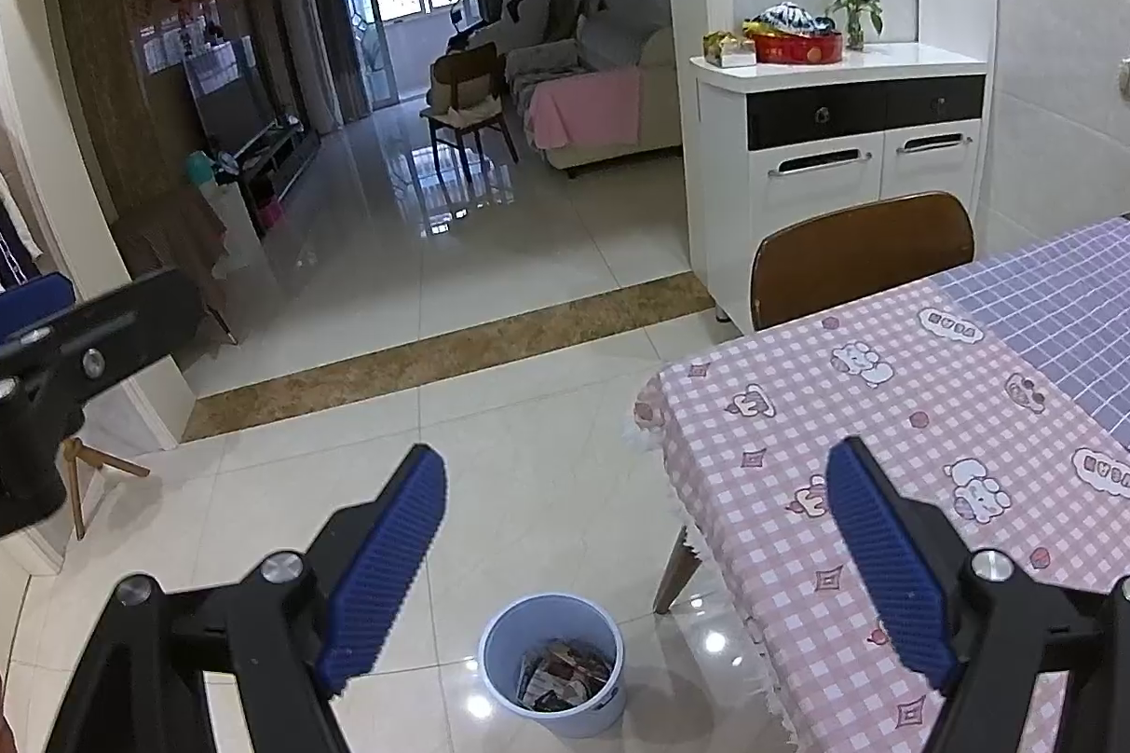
What does the cloth located at (583, 110) measure across? Round it. Answer: about 39 cm
Tell me how far into the scene the round light-blue plastic bin located at (542, 619) sits, measured from the camera. Round it. Answer: about 93 cm
Whats the length of the cloth located at (583, 110)
Round it. Answer: about 63 cm
distance from camera to the cloth located at (583, 110)? Round it. Answer: about 296 cm
